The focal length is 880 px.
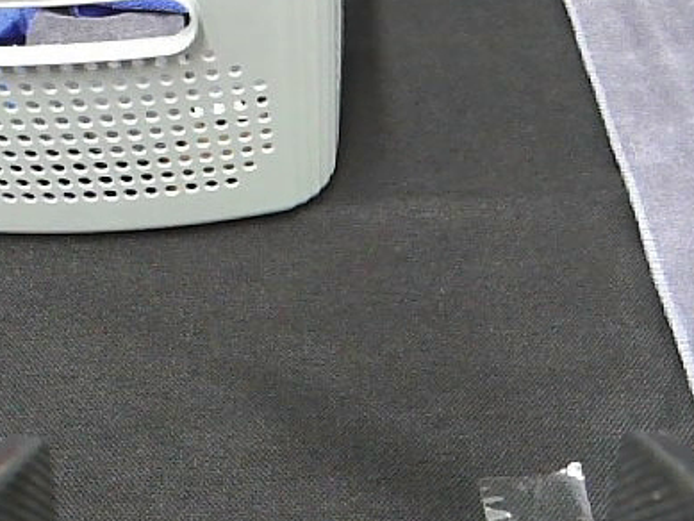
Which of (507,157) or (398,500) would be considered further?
(507,157)

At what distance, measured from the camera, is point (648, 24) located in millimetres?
575

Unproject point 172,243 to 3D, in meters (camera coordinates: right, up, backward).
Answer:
(-0.093, 0.009, -0.467)

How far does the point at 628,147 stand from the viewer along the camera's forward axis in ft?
1.662

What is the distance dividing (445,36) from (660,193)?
17.7 cm

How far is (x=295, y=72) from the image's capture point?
15.93 inches

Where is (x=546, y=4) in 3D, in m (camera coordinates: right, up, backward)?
(0.133, 0.170, -0.592)

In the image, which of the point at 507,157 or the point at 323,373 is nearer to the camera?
the point at 323,373

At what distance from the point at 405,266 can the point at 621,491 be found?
33.8cm

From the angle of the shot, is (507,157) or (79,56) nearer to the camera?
(79,56)

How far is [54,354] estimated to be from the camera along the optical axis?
16.66 inches

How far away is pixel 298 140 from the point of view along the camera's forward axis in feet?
1.440

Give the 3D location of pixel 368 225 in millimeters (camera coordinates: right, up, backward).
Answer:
(11, 19, -473)

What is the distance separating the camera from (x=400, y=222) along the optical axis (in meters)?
0.474

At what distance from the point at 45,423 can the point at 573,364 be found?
0.246 meters

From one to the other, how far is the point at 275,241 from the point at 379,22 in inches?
7.73

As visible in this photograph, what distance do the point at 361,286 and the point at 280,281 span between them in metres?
0.041

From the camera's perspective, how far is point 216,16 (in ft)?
1.209

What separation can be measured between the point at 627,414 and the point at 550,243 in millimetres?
103

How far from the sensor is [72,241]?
0.467 metres

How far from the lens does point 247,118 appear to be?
0.417 m
